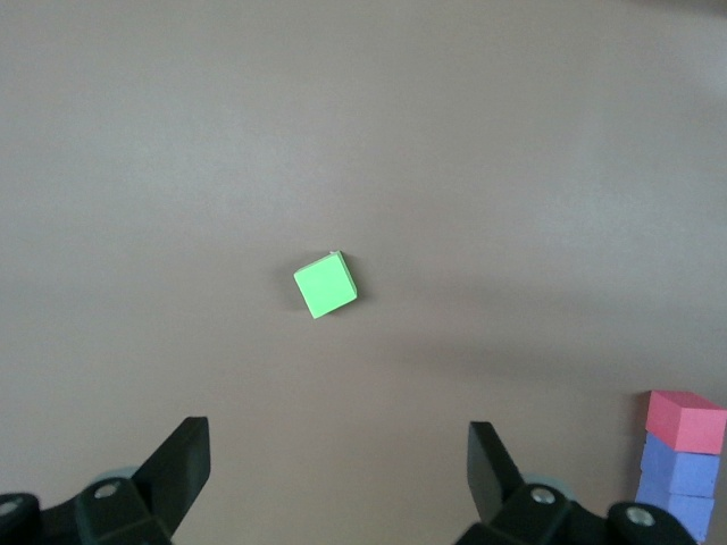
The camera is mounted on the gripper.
Measured from the camera, the spot at (673, 100) is 57 cm away.
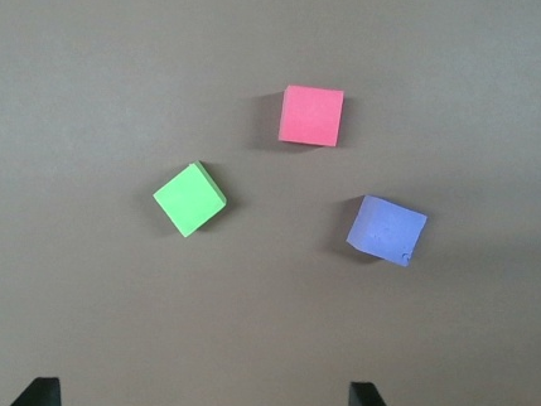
Measured from the camera, the spot at (136, 342) is 62 cm away.
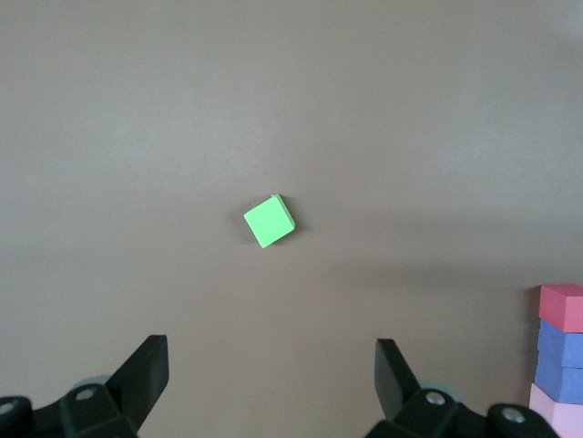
Measured from the camera, the spot at (485, 329) is 62 cm away.
